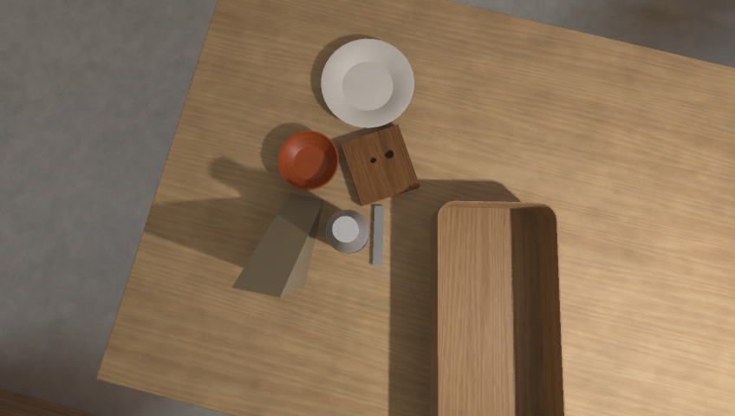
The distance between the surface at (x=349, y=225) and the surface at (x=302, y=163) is 18.8 cm.
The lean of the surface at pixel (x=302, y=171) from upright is 89 deg.
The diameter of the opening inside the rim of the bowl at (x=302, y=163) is 8.5 cm.
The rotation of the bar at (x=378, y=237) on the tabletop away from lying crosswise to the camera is 88 deg.
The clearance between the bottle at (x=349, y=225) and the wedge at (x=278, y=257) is 2.3 cm.
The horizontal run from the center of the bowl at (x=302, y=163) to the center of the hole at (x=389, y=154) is 12.0 cm.
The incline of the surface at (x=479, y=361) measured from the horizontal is 0 deg.
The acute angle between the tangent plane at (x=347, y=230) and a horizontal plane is 0 deg.
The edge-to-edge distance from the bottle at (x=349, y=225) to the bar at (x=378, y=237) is 0.7 cm.
